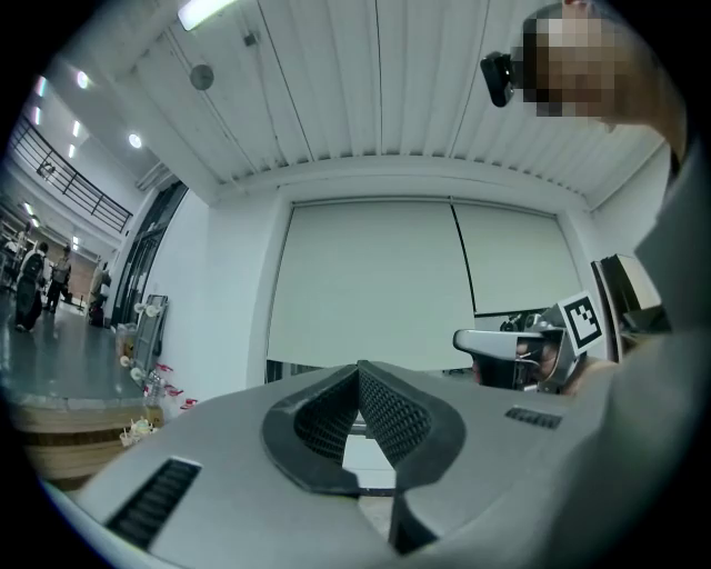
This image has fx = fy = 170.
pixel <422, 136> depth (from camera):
117 centimetres.
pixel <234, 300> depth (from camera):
120 centimetres.
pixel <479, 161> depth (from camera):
128 centimetres.
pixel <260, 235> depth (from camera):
138 centimetres.
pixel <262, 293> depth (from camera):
126 centimetres.
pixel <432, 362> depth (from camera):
107 centimetres.
